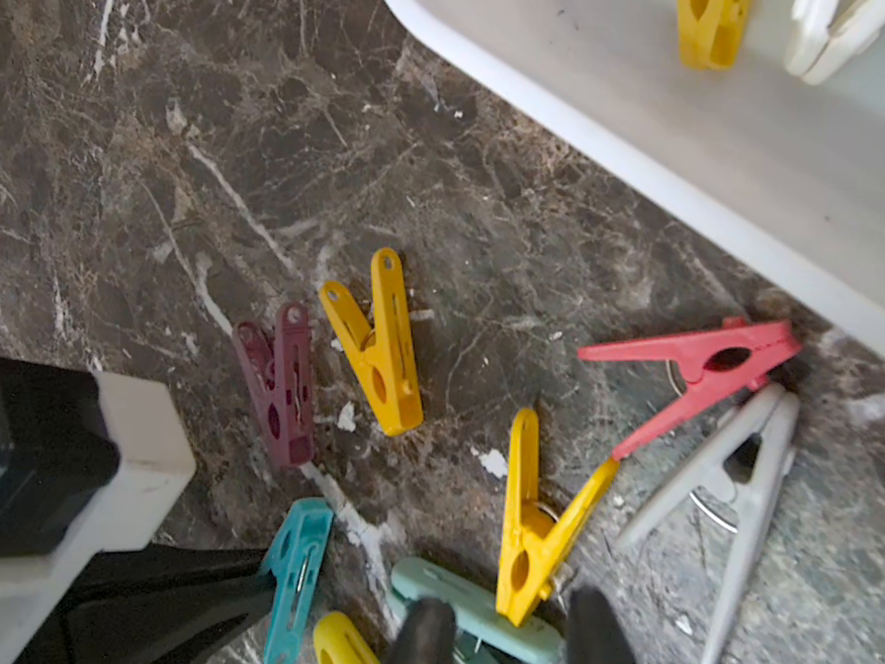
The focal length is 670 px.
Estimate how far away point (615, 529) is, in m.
0.190
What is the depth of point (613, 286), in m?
0.190
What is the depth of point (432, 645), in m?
0.082
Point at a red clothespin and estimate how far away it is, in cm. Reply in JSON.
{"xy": [275, 361], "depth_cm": 24.5}
